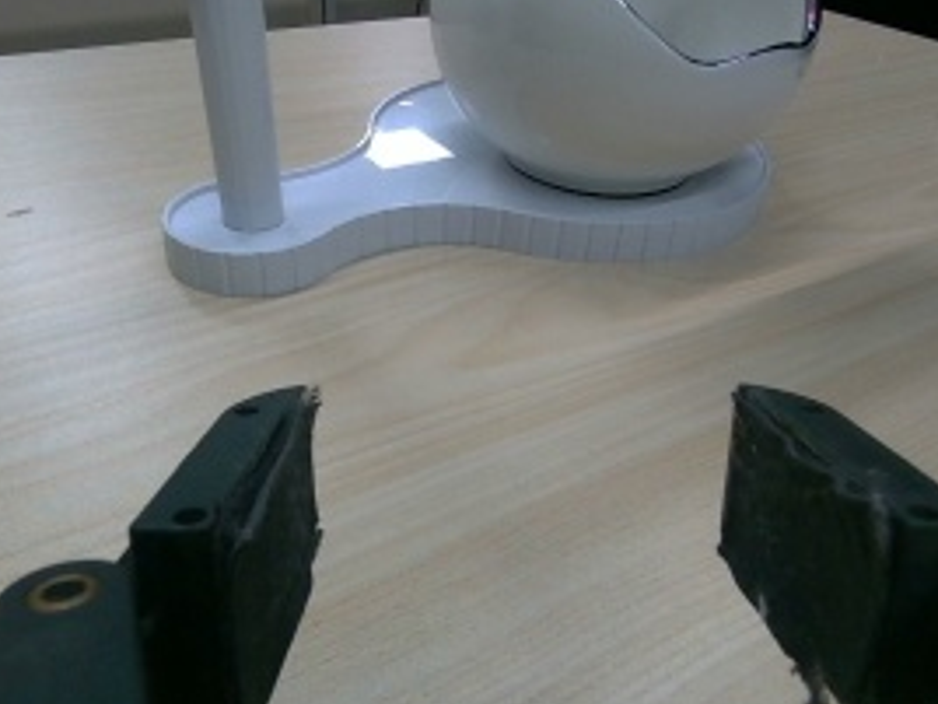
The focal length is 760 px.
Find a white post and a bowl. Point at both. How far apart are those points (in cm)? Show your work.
White post: pixel (229, 8), depth ≈ 20.7 cm
Bowl: pixel (624, 68), depth ≈ 22.4 cm
Gap across the image ≈ 11.2 cm
Depth gap = 22.4 - 20.7 = 1.7 cm
Straight-line distance = √(gap across the image² + depth gap²) = √(11.2² + 1.7²) = 11.3 cm
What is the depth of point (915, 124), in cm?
40.7
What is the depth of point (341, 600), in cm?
15.4
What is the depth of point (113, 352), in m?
0.213
